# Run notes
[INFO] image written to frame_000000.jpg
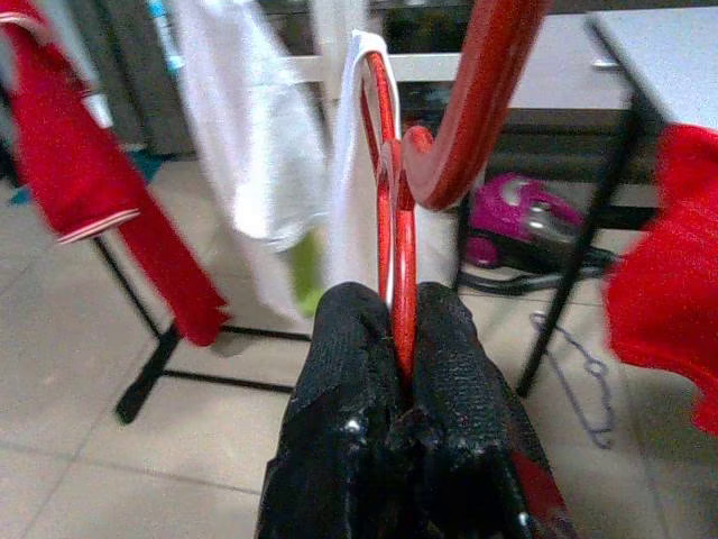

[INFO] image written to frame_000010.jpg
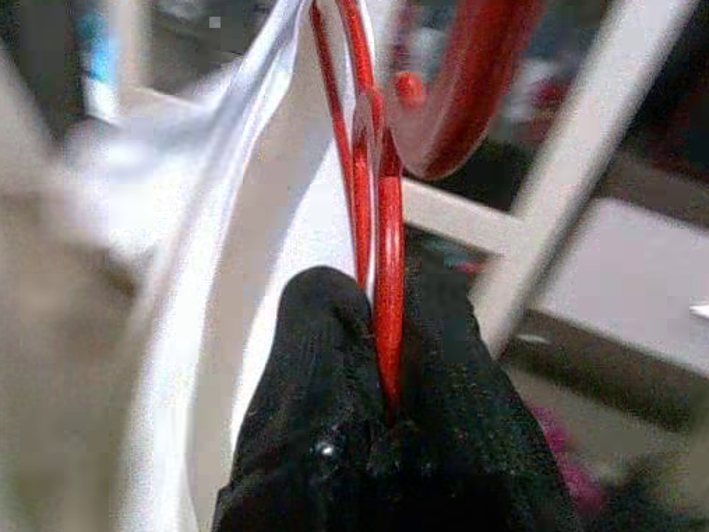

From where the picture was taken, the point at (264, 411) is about 64 millimeters away.
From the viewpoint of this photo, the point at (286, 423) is 61 millimeters away.
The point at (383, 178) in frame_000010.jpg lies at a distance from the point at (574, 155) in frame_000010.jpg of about 713 millimeters.
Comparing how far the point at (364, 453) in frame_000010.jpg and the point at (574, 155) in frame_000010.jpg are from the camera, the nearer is the point at (364, 453) in frame_000010.jpg.
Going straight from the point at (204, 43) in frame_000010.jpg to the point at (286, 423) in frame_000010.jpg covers 908 millimeters.
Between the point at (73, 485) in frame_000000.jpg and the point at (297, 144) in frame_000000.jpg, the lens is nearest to the point at (297, 144) in frame_000000.jpg.
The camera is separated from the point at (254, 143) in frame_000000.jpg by 473 millimeters.
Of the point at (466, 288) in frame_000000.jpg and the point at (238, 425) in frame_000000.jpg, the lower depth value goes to the point at (238, 425) in frame_000000.jpg.
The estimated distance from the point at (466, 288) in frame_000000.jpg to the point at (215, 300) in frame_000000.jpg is 626 millimeters.
